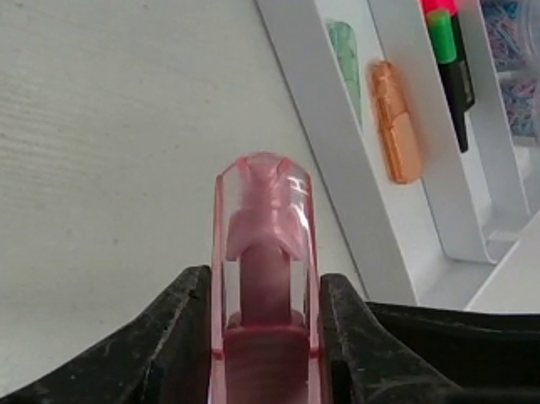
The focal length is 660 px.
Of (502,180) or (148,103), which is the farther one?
(502,180)

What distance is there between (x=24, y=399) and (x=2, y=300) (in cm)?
22.3

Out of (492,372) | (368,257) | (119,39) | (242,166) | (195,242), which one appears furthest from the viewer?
(368,257)

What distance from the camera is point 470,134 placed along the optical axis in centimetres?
52.3

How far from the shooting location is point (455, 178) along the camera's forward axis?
1.521 ft

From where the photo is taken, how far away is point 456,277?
1.610 feet

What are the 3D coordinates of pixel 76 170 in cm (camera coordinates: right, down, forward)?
(-8.8, -1.4, 30.4)

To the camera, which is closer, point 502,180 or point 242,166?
point 242,166

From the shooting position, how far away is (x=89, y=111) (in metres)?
0.307

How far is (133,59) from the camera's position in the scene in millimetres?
322

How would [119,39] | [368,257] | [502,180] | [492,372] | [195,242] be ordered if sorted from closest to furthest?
[492,372] → [119,39] → [195,242] → [368,257] → [502,180]

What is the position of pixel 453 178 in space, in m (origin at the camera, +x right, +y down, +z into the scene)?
(0.130, -0.017, 0.464)

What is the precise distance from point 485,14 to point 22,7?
0.355 meters

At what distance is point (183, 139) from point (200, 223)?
45 millimetres

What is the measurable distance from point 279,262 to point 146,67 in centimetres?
21.5

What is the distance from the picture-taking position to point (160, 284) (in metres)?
0.336

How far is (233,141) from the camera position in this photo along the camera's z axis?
36.6 cm

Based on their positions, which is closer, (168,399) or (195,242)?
(168,399)

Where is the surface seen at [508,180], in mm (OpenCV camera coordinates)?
(194, -18, 528)

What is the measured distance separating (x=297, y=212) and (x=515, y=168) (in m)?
0.425

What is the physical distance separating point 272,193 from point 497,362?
0.268 feet

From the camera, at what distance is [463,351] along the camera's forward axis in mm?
172

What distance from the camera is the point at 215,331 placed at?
0.453ft
